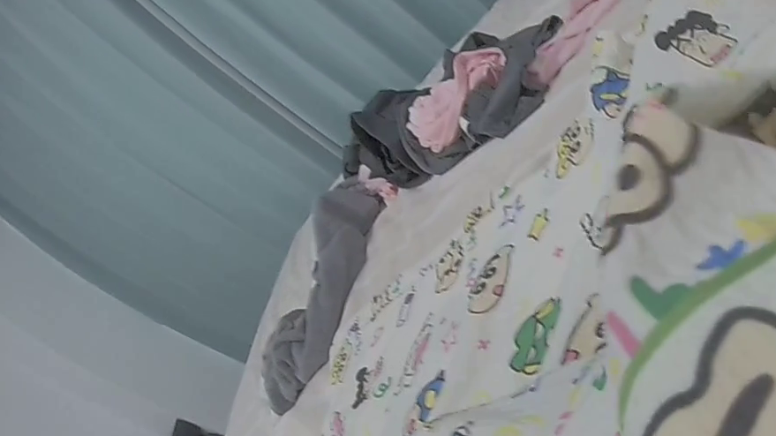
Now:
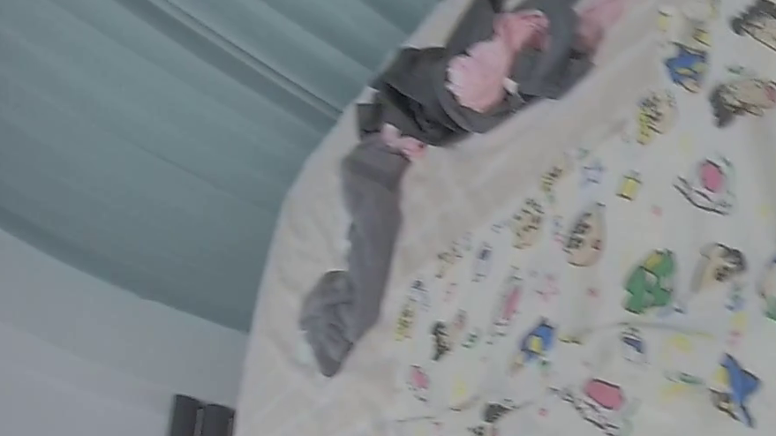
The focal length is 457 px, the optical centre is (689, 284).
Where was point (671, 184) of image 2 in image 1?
[577, 222]
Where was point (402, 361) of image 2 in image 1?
[330, 406]
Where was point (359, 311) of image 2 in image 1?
[308, 350]
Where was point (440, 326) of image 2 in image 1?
[364, 371]
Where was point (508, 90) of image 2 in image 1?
[462, 129]
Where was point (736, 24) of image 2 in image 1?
[662, 39]
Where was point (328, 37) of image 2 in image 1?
[344, 82]
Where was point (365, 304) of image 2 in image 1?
[315, 345]
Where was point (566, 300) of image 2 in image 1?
[461, 352]
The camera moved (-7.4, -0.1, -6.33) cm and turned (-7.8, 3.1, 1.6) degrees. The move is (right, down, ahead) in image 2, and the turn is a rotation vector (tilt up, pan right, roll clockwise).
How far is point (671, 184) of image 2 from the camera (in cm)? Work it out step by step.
Match in image 1: (577, 222)
Lens distortion: small
Corrected for the turn = (577, 222) rotated by (7.8, -3.1, -1.6) degrees = (544, 159)
Shift in x = 544 - 671 = -127 px
Pixels from centre = 544 - 689 = -145 px
Depth = (focal length * move right - pixels from centre * move ahead) / shift = (457 * (-7.4) - (-145) * (-6.33)) / (-127) = (-3381.8 - 917.85) / (-127) = -4299.65 / (-127) = 33.9 cm
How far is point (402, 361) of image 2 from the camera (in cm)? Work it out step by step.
Match in image 1: (330, 406)
Lens distortion: too large to triangulate
Depth by eye ~ 44.6 cm
